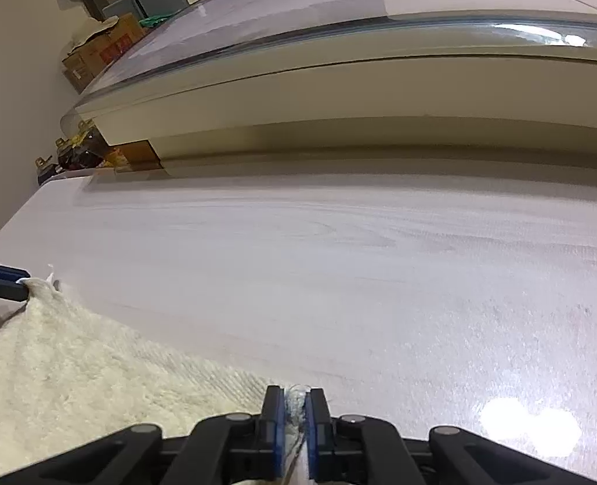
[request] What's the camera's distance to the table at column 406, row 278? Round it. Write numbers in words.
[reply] Twenty-four centimetres
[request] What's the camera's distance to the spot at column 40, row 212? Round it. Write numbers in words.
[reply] Fifty-three centimetres
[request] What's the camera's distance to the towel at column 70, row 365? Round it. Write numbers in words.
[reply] Twenty-six centimetres
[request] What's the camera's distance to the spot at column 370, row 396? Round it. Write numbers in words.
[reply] Nineteen centimetres
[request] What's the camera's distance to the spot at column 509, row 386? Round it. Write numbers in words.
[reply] Seventeen centimetres
